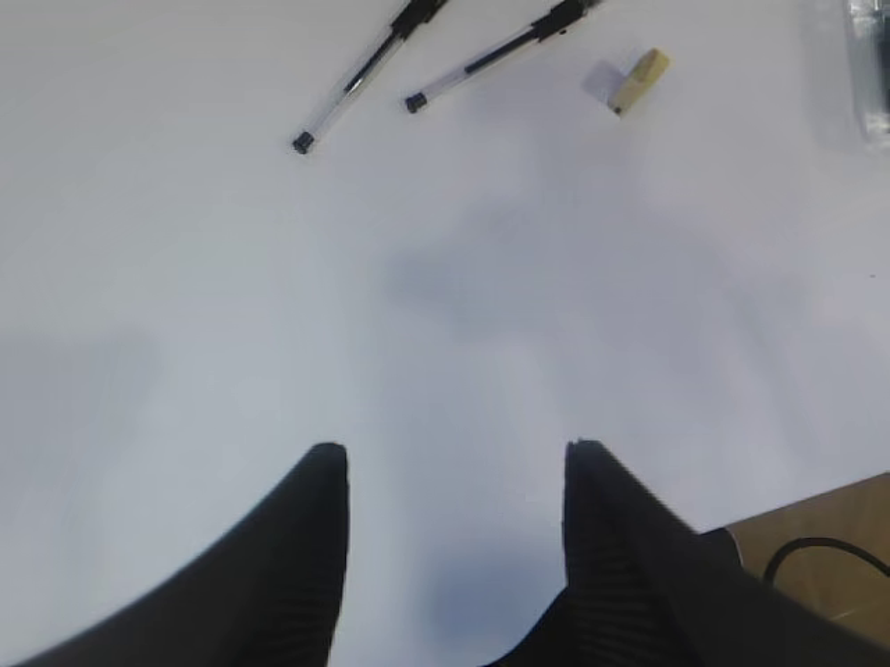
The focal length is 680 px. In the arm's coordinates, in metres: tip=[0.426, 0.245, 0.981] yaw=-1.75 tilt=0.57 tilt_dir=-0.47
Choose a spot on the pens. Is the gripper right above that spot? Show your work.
Pens: at (370, 68)
Where the gripper would land: (370, 454)
Offset right in the picture ≈ -0.005 m
Offset up in the picture ≈ 0.196 m
Picture right, in the arm's axes = (cos(yaw), sin(yaw)) = (cos(-1.75), sin(-1.75)) = (-0.178, -0.984)
Picture up, in the arm's axes = (-sin(yaw), cos(yaw)) = (0.984, -0.178)
Move = offset right * picture right + offset up * picture up = -0.005 * (-0.178, -0.984) + 0.196 * (0.984, -0.178) = (0.194, -0.030) m
New position = tip + move = (0.426, 0.245) + (0.194, -0.030) = (0.620, 0.215) m
Distance to move = sqrt(0.194^2 + (-0.030)^2) = 0.196 m
Lined up (within 0.02 m)? 0.196 >= 0.02, so no
